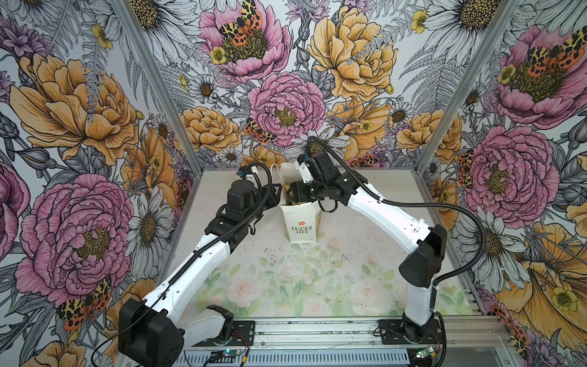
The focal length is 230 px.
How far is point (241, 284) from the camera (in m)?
0.859
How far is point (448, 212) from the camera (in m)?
1.058
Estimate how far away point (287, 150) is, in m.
1.184
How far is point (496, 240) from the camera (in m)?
0.801
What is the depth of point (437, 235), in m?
0.485
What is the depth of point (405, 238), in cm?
49.4
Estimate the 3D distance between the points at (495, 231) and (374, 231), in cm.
40.8
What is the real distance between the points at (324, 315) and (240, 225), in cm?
49.2
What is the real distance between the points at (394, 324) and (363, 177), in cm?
53.2
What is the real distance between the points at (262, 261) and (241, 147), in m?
0.579
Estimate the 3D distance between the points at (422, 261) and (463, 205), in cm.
65.5
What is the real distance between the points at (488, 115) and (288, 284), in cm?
94.4
